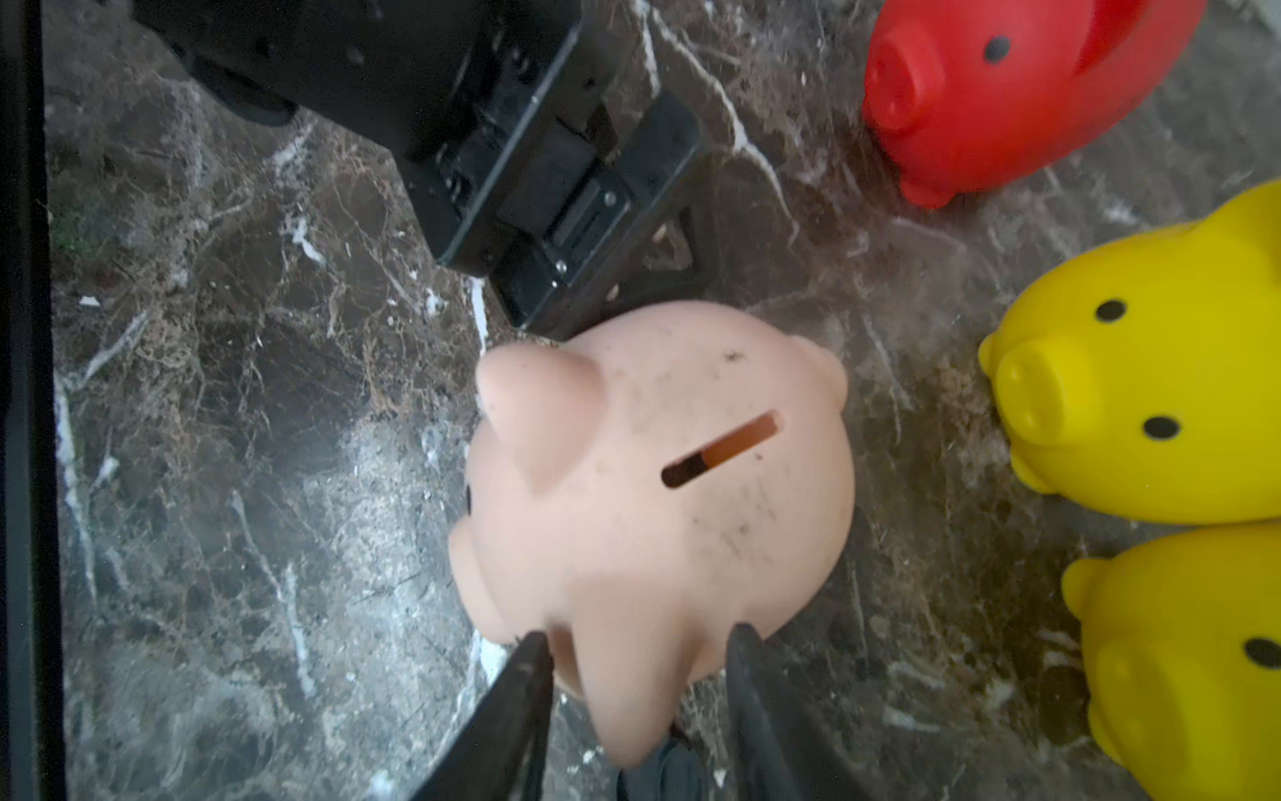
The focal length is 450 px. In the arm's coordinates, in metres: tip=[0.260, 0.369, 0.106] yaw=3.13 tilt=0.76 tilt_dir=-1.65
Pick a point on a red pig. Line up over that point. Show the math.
Red pig: at (998, 81)
Going straight down, the gripper lands at: (640, 654)
Offset right in the picture ≈ 0.134 m
Offset up in the picture ≈ 0.177 m
Picture right, in the arm's axes = (cos(yaw), sin(yaw)) = (cos(3.13), sin(3.13)) = (-1.000, 0.012)
Picture up, in the arm's axes = (-sin(yaw), cos(yaw)) = (-0.012, -1.000)
Move = offset right × picture right + offset up × picture up = 0.134 × (-1.000, 0.012) + 0.177 × (-0.012, -1.000) = (-0.136, -0.175) m
Target = tip + move = (0.260, 0.369) + (-0.136, -0.175) = (0.124, 0.194) m
Length of the move = √((-0.136)² + (-0.175)²) = 0.222 m
Lined up before moving (within 0.02 m)? 0.222 ≥ 0.02, so no
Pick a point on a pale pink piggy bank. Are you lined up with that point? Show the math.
Pale pink piggy bank: at (660, 465)
Going straight down, the gripper lands at: (640, 654)
Offset right in the picture ≈ 0.004 m
Offset up in the picture ≈ 0.037 m
Picture right, in the arm's axes = (cos(yaw), sin(yaw)) = (cos(3.13), sin(3.13)) = (-1.000, 0.012)
Picture up, in the arm's axes = (-sin(yaw), cos(yaw)) = (-0.012, -1.000)
Move = offset right × picture right + offset up × picture up = 0.004 × (-1.000, 0.012) + 0.037 × (-0.012, -1.000) = (-0.004, -0.037) m
Target = tip + move = (0.260, 0.369) + (-0.004, -0.037) = (0.256, 0.332) m
Length of the move = √((-0.004)² + (-0.037)²) = 0.037 m
Lined up (within 0.02 m)? 0.037 ≥ 0.02, so no
